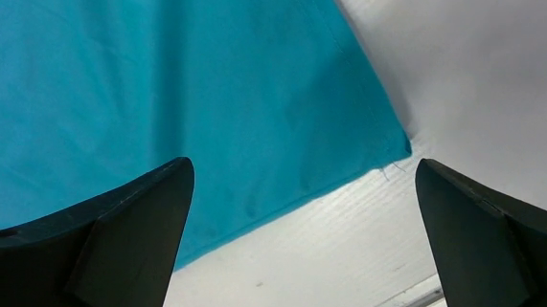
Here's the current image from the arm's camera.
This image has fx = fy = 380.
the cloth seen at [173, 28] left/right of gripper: Left
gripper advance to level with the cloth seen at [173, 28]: 9.6 cm
